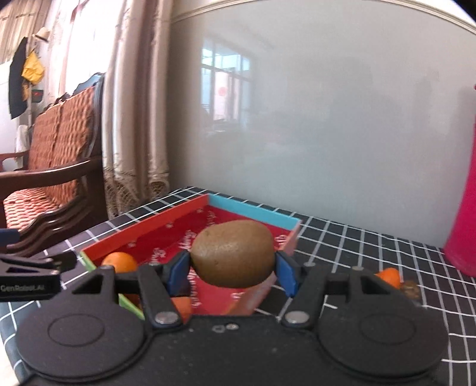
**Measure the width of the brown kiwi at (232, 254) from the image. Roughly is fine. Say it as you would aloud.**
forty-nine millimetres

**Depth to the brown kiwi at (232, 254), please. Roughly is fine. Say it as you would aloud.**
one hundred eighteen millimetres

